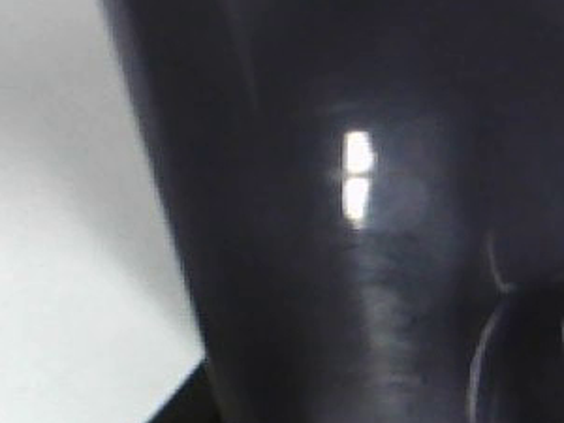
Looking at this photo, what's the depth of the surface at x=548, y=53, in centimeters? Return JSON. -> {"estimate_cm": 11.3}
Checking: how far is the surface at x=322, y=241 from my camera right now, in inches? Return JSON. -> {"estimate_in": 4.9}
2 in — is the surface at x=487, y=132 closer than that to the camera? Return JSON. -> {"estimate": false}
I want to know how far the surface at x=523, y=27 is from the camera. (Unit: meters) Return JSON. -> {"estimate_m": 0.112}
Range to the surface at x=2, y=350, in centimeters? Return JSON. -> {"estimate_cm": 14.0}
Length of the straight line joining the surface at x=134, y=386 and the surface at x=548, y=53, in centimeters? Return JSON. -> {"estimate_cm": 7.6}
